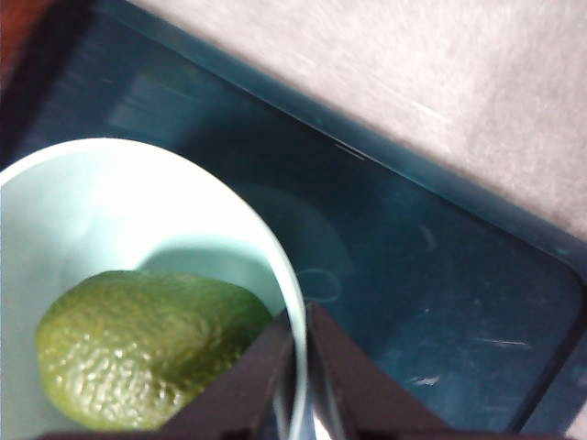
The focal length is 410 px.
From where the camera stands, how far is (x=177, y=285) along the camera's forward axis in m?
0.127

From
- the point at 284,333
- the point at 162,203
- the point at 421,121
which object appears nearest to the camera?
the point at 284,333

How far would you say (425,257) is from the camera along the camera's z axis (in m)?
0.155

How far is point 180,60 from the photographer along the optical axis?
17.9 cm

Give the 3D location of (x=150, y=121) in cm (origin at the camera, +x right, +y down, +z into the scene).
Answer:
(-6.5, -4.2, 18.0)

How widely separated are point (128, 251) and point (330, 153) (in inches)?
3.32

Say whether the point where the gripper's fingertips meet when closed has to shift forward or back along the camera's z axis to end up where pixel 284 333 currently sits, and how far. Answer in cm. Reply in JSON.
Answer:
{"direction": "back", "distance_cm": 2.2}

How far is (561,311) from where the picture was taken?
145 mm

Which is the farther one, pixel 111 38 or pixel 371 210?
pixel 111 38

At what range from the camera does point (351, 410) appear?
71 mm

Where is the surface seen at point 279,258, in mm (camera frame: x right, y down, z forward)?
(-5, 10, 102)

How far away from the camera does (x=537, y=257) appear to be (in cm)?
14.6

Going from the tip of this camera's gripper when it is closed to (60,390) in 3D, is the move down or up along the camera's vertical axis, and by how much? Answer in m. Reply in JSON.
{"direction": "down", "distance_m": 0.019}

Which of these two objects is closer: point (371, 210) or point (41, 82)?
point (371, 210)

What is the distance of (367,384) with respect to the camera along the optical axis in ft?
0.258

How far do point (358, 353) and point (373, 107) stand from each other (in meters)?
0.104

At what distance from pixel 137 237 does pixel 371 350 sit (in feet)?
0.316

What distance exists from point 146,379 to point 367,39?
0.143 meters

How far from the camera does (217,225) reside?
13.8cm

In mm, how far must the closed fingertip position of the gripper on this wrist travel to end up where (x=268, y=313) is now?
15

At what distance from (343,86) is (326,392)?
4.70 inches

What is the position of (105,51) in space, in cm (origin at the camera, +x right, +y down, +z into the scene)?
(-8.7, -7.5, 18.6)

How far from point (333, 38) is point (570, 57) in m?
0.088

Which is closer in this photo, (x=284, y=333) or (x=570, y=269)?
(x=284, y=333)

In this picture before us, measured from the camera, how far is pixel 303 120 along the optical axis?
16.6 centimetres

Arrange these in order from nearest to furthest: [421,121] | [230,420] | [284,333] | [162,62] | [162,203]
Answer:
[230,420] → [284,333] → [162,203] → [421,121] → [162,62]

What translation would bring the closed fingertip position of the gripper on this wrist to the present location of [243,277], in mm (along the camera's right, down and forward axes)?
(-21, -10, 18)
